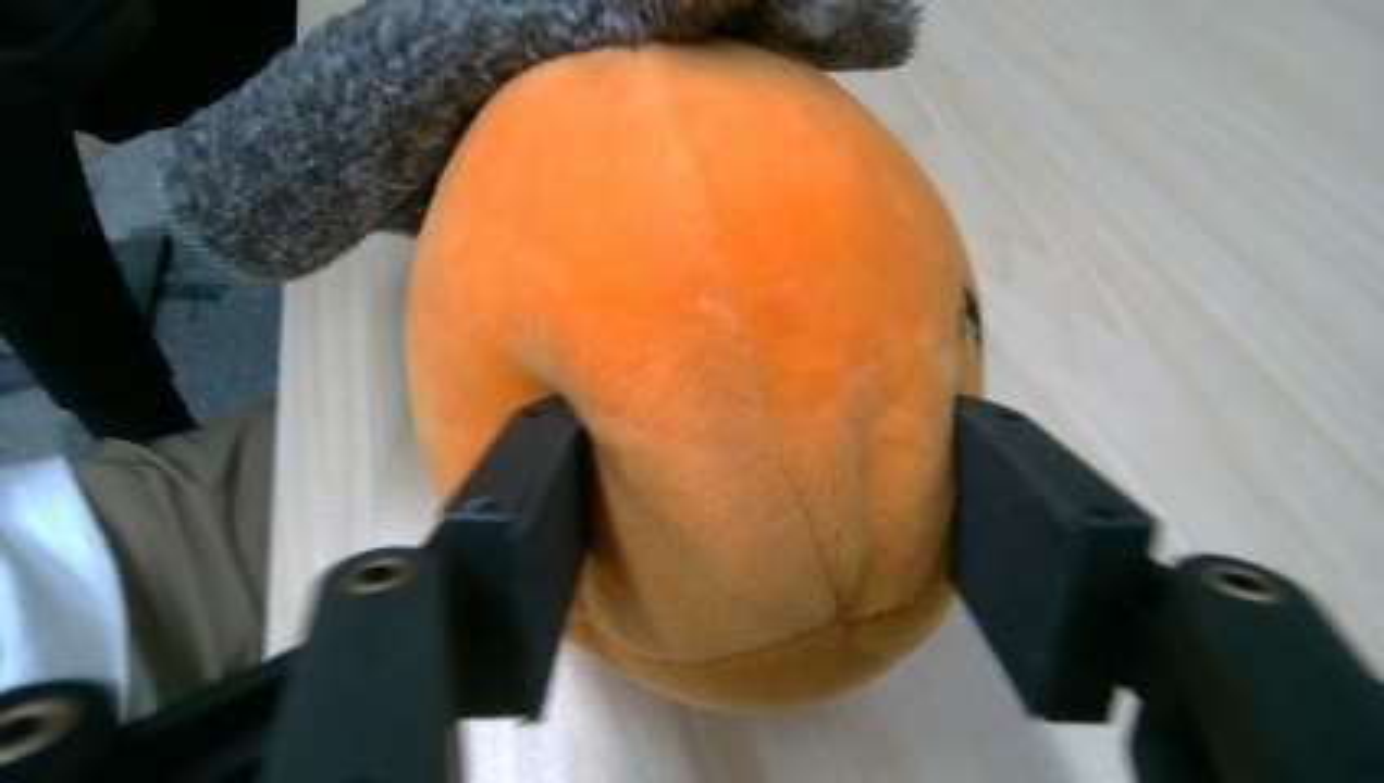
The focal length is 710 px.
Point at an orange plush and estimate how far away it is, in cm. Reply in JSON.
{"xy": [690, 269], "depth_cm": 8.6}
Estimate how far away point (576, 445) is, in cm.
8.9
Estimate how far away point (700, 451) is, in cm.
8.5
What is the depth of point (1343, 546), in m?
0.181
